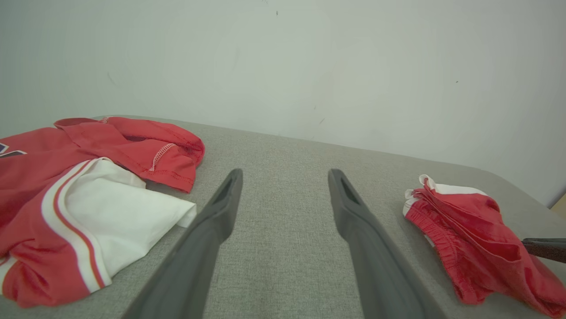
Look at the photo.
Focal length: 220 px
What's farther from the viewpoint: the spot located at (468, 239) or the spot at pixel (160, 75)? The spot at pixel (160, 75)
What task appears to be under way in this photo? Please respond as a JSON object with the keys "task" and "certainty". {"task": "handling or sorting pieces of fabric or clothing", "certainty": "moderate"}
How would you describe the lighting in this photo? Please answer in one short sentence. The scene is evenly lit with soft, diffuse light and no harsh shadows.
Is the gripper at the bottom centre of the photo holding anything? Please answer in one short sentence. No, its two fingers are open with nothing between them.
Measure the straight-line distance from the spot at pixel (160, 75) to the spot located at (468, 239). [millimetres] 665 mm
